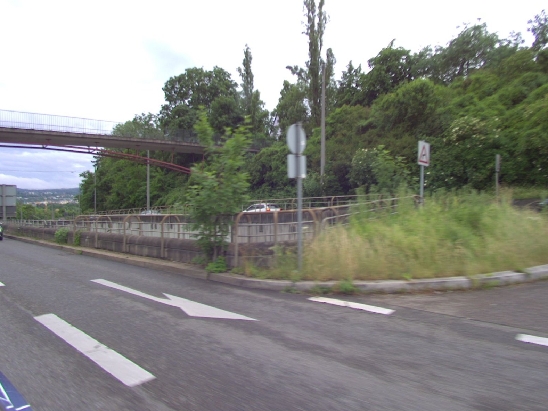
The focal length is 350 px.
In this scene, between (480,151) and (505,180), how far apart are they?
6.86 feet

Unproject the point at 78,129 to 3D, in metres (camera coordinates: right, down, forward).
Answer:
(-15.52, -5.90, 27.32)

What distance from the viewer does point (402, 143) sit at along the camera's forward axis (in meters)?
24.1

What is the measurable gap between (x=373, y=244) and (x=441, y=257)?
1.43m

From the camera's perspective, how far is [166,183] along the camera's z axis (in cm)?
5273

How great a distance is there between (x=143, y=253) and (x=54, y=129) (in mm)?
21443

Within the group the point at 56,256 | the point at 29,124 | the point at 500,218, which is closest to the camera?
the point at 500,218

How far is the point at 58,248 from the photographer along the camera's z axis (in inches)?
578

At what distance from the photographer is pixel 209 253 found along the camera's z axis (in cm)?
825

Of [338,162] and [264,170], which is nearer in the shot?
[338,162]

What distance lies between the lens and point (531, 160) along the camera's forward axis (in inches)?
769

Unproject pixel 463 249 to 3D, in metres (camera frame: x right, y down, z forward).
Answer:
(3.64, 0.83, 6.71)

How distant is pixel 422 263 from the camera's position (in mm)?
6310

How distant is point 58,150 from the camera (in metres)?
29.3

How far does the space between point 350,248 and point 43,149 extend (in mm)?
30443

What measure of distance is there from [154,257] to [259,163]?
24.0 meters

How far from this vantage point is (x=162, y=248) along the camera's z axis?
9712mm

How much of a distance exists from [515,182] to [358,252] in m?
18.1

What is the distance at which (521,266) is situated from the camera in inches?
240

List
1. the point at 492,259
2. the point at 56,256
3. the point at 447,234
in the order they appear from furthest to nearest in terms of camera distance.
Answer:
1. the point at 56,256
2. the point at 447,234
3. the point at 492,259

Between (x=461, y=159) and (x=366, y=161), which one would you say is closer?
(x=461, y=159)

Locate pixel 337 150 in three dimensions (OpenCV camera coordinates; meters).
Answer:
(5.24, -4.43, 28.87)
